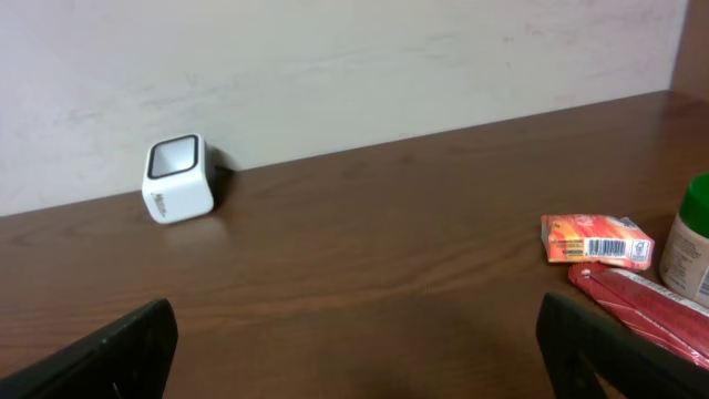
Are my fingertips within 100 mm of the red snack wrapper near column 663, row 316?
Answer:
No
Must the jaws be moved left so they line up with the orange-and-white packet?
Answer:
No
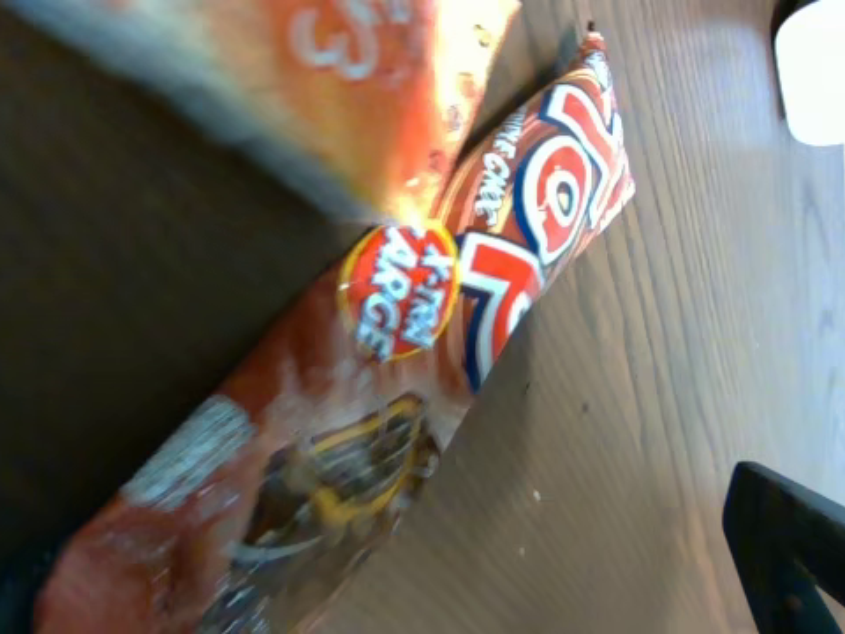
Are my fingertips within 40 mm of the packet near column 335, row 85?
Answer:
No
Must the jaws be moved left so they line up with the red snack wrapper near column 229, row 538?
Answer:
Yes
